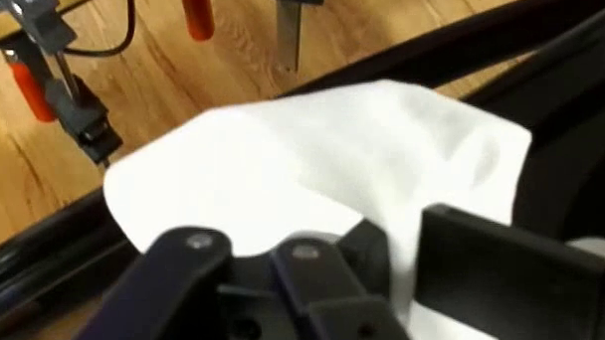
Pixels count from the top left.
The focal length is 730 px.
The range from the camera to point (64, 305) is 1.026 meters.
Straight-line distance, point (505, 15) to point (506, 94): 0.108 meters.
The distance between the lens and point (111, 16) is 1.267 meters.
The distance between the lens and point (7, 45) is 0.432 meters.
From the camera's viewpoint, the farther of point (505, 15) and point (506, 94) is point (505, 15).
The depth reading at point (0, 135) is 1.217 meters.
